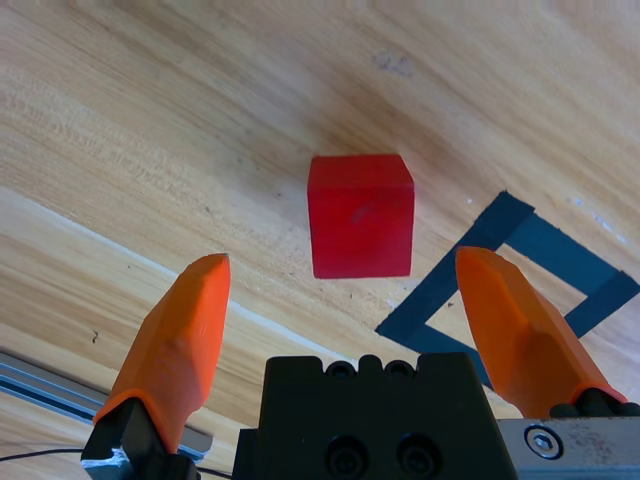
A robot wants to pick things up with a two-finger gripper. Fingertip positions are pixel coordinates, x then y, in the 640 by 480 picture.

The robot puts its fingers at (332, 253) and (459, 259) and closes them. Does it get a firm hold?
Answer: No

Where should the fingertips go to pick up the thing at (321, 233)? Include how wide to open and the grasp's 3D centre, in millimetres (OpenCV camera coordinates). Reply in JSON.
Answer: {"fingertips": [[288, 205], [425, 202]], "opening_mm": 62, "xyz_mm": [17, -18, 177]}

